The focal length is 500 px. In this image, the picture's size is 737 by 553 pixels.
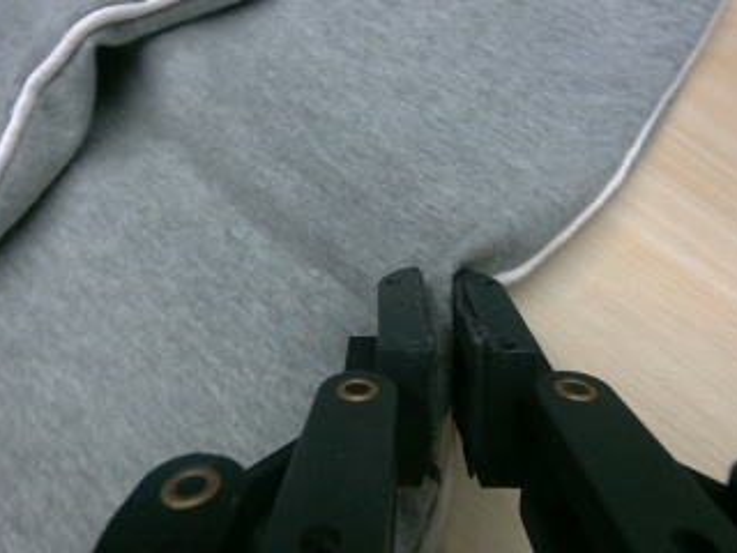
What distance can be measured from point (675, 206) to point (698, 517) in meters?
0.096

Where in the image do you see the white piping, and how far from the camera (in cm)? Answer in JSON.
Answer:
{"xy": [611, 187], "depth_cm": 10.9}

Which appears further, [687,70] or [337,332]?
[687,70]

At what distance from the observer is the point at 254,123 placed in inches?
5.00

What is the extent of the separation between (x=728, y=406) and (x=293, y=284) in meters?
0.097

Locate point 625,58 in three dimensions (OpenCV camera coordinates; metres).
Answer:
(0.068, -0.058, 0.129)

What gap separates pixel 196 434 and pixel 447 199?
6.9 centimetres

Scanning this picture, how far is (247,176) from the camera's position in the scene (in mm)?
119

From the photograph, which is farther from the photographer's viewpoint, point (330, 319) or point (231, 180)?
point (231, 180)

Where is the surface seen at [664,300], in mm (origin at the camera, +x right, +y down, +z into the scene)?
(69, 6, 113)

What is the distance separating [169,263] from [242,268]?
17 millimetres

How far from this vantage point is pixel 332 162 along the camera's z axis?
0.387 feet

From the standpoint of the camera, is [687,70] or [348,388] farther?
[687,70]

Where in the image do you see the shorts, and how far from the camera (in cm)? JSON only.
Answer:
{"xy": [249, 197], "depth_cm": 11.6}

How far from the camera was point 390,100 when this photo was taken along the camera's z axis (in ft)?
0.415

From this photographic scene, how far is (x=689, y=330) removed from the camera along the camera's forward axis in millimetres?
111

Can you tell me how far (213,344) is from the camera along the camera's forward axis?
0.099 m

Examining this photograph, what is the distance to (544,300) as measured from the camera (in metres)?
0.112

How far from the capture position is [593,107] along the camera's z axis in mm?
121
